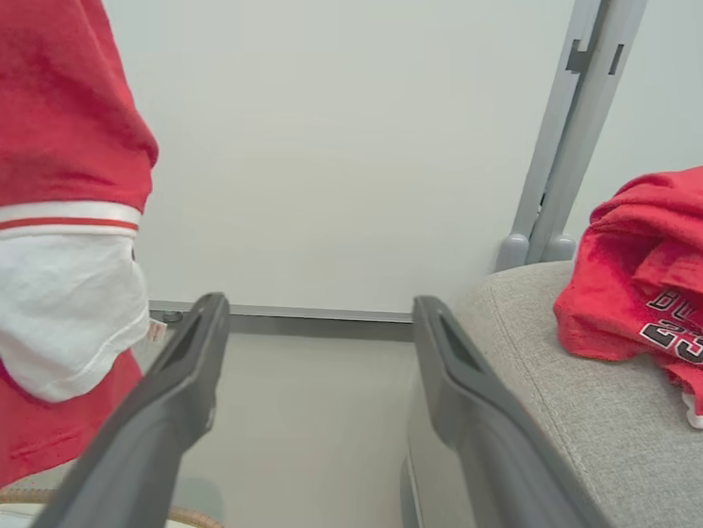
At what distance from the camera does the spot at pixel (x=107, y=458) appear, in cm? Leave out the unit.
6.4

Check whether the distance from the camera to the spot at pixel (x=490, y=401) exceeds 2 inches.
Yes.

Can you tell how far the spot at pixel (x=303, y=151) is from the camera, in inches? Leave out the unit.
25.3

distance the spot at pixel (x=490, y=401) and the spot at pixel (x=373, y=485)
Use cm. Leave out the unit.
58.5

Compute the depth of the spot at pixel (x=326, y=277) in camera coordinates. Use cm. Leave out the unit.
75.2

